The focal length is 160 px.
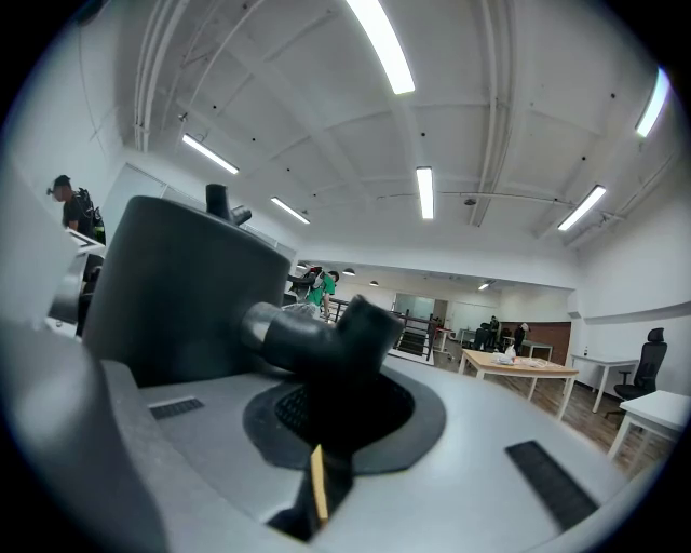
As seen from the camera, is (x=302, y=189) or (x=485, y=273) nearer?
(x=485, y=273)

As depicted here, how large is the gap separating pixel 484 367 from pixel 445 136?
2971 mm

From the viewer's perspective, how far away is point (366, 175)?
10.555 feet

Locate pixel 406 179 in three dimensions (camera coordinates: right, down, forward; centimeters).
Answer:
(123.3, -191.4, 300.5)

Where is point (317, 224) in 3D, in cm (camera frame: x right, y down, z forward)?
(-104.5, -172.9, 567.8)

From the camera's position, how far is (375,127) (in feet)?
6.85

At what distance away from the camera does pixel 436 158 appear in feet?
7.28

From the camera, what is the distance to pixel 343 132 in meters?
2.30

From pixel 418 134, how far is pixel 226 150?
406.4 cm

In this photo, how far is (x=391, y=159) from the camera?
263.2 centimetres

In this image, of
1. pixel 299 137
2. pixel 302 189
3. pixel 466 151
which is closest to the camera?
pixel 466 151

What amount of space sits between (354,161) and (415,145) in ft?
4.08

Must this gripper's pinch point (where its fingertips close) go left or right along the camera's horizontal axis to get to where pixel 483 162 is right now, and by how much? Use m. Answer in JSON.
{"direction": "right", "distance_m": 2.227}

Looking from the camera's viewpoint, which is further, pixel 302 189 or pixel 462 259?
pixel 302 189

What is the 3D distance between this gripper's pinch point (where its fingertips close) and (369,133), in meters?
3.20

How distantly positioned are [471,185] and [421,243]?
1.77 m

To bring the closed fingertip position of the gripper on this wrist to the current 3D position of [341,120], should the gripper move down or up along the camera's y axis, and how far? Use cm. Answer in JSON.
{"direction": "up", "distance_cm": 250.5}

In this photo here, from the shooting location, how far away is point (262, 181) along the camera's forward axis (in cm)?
386.0

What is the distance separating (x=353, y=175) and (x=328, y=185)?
80.7cm

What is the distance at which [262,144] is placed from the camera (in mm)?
2701

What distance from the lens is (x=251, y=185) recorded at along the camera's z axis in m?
3.95

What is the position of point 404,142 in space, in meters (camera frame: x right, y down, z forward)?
(0.933, -2.118, 2.155)

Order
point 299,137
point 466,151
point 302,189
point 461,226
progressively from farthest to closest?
point 302,189, point 461,226, point 299,137, point 466,151

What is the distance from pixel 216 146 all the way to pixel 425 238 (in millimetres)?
5537

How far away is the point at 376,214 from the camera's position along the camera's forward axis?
4.48 metres

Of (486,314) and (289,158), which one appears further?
(486,314)

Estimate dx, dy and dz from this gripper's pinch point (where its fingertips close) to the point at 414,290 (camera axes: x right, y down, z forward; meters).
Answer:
(2.325, 0.567, 5.267)
